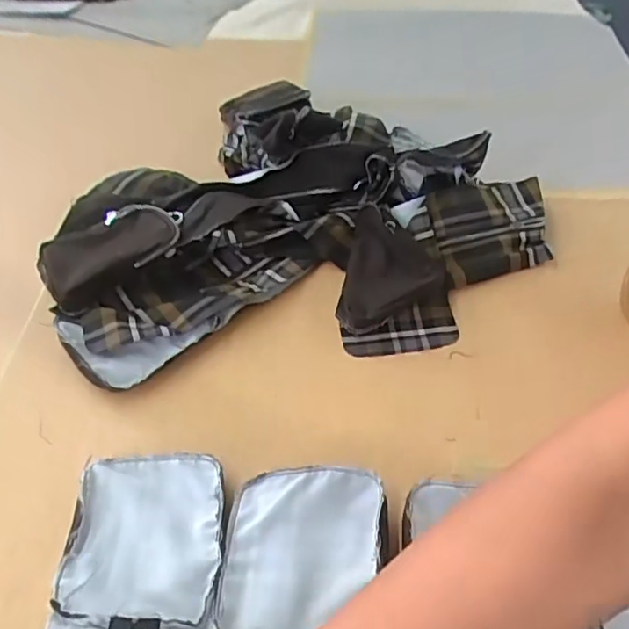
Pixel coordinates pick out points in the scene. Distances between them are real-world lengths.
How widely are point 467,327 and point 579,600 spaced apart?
345 millimetres

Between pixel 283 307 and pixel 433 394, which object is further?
pixel 283 307

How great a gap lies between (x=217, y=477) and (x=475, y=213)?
15.56 inches

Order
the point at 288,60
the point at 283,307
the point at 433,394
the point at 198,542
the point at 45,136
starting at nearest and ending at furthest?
the point at 198,542
the point at 433,394
the point at 283,307
the point at 288,60
the point at 45,136

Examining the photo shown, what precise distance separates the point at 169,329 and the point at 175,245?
8.7cm

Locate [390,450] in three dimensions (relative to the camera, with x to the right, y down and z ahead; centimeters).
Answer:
(6.5, 11.5, 50.5)

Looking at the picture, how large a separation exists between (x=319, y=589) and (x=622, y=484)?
237 millimetres

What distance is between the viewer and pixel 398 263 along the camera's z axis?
60.8 cm

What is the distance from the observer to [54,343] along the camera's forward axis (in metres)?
0.545

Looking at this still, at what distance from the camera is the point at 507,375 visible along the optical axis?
558 millimetres

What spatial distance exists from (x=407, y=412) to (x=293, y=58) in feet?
2.396

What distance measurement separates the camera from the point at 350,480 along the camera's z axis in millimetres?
456

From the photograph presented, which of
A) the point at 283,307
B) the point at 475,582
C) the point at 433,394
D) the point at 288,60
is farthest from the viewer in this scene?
the point at 288,60

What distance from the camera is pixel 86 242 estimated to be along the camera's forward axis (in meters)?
0.600

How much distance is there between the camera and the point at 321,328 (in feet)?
1.926

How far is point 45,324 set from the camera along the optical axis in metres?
0.553

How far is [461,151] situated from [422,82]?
0.596 m

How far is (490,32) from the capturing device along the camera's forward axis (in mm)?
1157

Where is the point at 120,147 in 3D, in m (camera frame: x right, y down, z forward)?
(-0.372, -0.322, 1.141)

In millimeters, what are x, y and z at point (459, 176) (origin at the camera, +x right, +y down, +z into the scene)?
(161, -155, 663)

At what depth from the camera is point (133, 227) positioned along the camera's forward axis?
23.98 inches

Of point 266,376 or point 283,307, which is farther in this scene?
point 283,307

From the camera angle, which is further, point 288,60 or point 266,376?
point 288,60
